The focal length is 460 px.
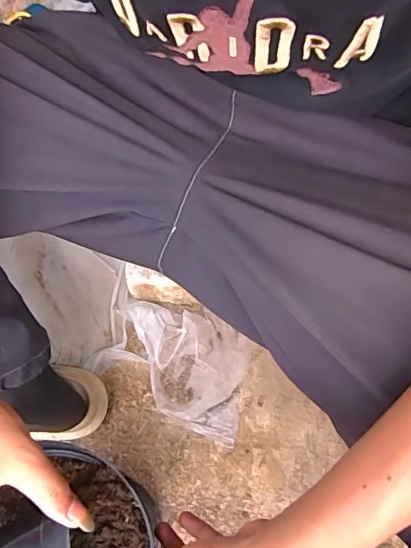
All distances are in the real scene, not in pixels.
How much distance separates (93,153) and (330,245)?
0.181 metres

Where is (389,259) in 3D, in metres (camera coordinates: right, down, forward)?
(0.112, -0.007, 0.278)

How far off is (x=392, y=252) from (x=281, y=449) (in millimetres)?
379

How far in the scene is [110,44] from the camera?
377mm

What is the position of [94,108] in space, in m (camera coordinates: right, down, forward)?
(-0.082, -0.120, 0.350)

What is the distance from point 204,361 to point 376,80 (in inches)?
16.30

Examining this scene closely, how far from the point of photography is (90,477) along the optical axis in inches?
13.75

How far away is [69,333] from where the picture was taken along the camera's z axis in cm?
62.6

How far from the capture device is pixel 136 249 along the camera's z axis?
36.5 cm

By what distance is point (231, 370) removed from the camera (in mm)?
604

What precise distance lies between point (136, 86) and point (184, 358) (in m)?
0.357

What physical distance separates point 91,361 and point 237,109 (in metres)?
0.398

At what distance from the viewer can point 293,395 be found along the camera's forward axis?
0.600 m

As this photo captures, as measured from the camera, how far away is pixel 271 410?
1.931 feet

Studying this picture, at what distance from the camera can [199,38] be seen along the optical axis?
239mm

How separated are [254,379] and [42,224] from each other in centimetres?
35.7

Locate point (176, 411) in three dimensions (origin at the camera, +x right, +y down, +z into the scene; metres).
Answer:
(-0.038, 0.183, 0.582)

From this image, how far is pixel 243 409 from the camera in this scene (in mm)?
590
